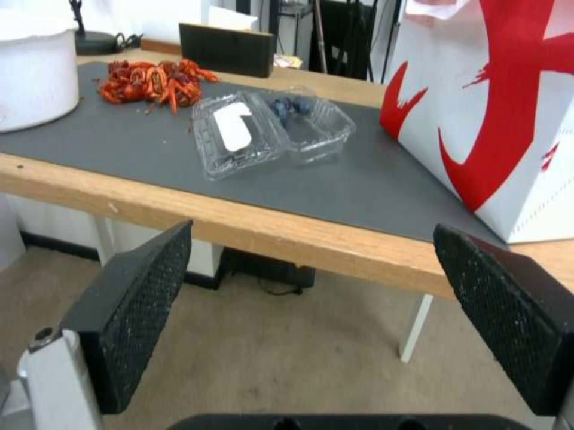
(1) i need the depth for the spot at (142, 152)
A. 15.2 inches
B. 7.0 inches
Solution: A
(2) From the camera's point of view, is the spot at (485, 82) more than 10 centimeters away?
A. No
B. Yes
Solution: B
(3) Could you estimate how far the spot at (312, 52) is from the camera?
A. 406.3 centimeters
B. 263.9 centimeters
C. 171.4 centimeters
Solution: B
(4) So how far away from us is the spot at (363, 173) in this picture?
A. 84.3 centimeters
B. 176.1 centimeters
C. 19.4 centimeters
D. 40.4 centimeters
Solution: D
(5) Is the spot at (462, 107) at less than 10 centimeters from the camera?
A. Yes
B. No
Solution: B
